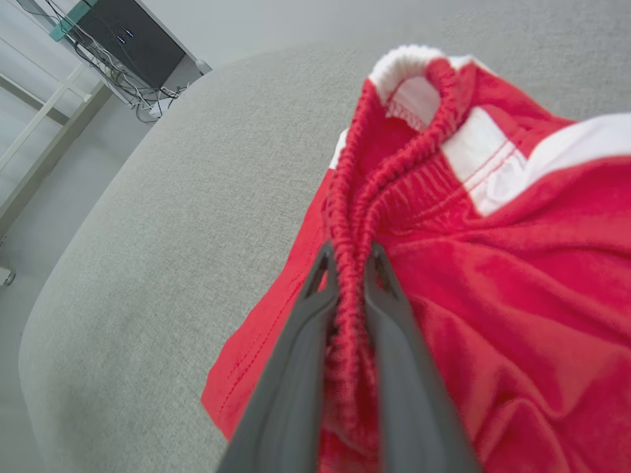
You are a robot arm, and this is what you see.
The camera sees point <25, 288> at a depth of 2.02 m.
Point <32, 281> and point <135, 272> are 2.28 m apart.
Seen from the camera, point <5, 191> lies at a depth of 2.77 m.
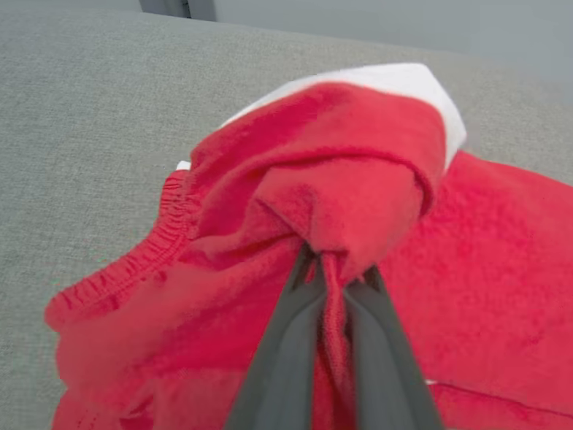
The camera sees the flat red cloth located at <530, 309> at a depth of 0.17 m.
The flat red cloth located at <530, 309> and point <512, 98> are 0.21 m apart.
Seen from the camera, point <512, 98> lies at a depth of 0.29 m.
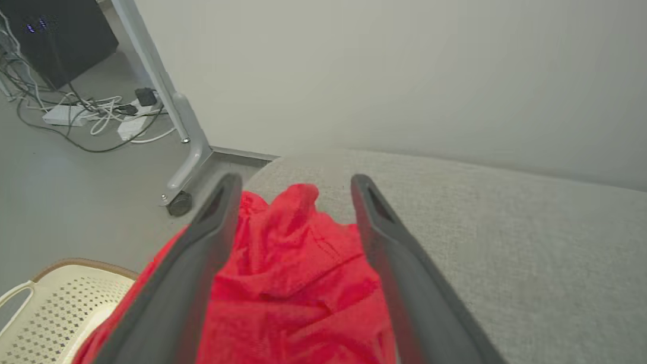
The camera sees the garment located at <294, 290> at a depth of 0.17 m.
Point <91, 122> and the wheeled desk leg located at <196, 142> are 0.72 m apart.
Seen from the camera, point <91, 122> lies at a depth of 1.15 m.
